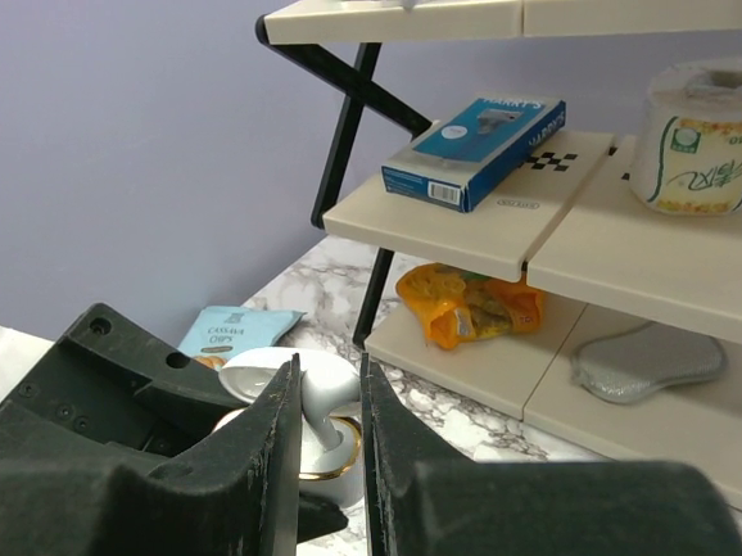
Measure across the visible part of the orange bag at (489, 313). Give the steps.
True span ≈ 17.9 cm
Endpoints: (403, 300), (541, 322)
Span in pixels = √((541 - 403)² + (322 - 300)²) = 140 px
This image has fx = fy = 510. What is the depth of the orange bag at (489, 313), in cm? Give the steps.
Distance from the camera = focal length × true span / span in pixels = 510 × 17.9 / 140 = 65.2 cm
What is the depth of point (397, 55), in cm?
77.3
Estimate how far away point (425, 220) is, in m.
0.51
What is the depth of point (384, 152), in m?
0.91
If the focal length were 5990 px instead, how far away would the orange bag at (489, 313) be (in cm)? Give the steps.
Distance from the camera = focal length × true span / span in pixels = 5990 × 17.9 / 140 = 765.9 cm
